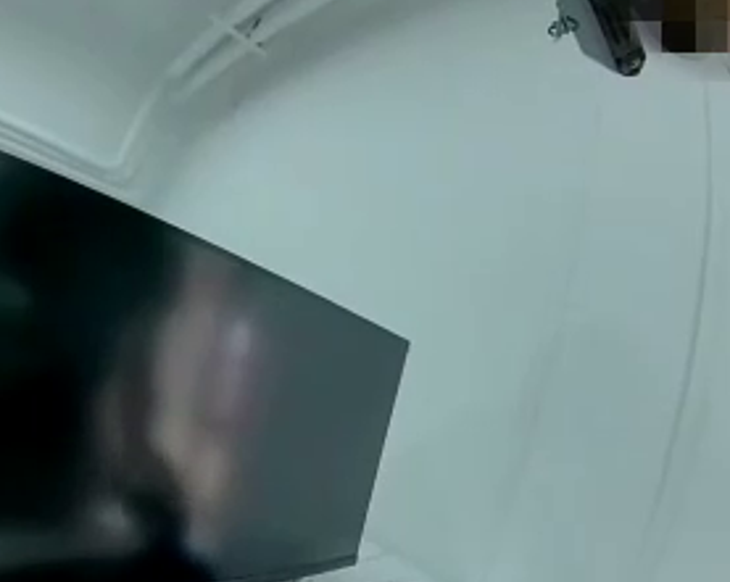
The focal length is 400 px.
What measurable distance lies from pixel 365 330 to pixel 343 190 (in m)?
1.109

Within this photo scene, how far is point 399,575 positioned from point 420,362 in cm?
52.9

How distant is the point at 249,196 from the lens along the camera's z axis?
2.038 meters

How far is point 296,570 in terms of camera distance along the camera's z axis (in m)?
0.431

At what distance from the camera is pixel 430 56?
1.565 metres

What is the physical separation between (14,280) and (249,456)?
0.273 metres

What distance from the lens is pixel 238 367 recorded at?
15.09 inches

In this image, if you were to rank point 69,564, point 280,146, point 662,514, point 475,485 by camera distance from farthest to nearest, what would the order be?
point 280,146 > point 475,485 > point 662,514 > point 69,564

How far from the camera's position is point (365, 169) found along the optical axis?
1.509 m

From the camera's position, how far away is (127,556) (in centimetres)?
28.2

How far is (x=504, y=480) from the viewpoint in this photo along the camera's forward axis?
0.749m

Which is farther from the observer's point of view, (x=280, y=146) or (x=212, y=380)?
(x=280, y=146)

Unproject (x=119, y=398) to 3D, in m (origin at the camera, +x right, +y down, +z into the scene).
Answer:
(-0.207, 0.082, 0.296)

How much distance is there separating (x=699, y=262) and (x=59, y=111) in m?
3.203

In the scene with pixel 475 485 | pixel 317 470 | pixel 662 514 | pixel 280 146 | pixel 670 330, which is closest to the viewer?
pixel 317 470

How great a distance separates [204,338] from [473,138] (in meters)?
1.125

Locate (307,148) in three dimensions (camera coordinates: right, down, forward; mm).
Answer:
(-263, -659, 1853)

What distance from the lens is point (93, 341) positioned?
28.4 cm

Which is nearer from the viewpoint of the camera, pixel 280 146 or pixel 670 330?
pixel 670 330

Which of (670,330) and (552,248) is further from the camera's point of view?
(552,248)

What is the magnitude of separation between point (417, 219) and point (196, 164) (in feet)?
7.353

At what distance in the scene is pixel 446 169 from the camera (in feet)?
4.081

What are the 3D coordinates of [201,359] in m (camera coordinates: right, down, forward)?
(-0.153, 0.059, 0.353)
